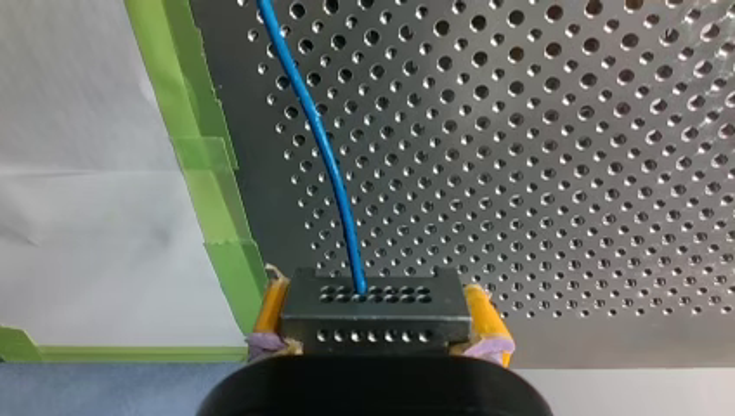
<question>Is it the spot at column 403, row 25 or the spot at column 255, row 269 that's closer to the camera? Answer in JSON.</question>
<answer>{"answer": "spot at column 403, row 25"}</answer>
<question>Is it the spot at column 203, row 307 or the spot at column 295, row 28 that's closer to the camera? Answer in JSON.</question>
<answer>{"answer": "spot at column 295, row 28"}</answer>
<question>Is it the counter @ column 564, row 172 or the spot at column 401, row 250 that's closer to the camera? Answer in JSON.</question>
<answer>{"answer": "counter @ column 564, row 172"}</answer>
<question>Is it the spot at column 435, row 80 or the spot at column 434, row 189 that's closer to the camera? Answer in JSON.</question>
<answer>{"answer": "spot at column 435, row 80"}</answer>
